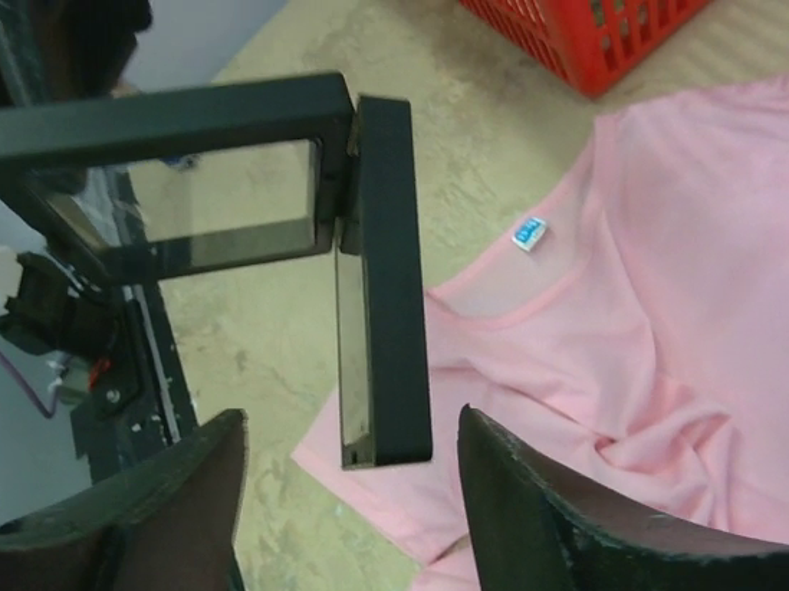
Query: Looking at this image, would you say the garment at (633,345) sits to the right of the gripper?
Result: yes
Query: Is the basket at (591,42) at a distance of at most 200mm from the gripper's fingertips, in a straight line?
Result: no
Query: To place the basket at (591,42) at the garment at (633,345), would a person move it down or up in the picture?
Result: down
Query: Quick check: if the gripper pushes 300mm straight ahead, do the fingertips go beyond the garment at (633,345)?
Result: yes
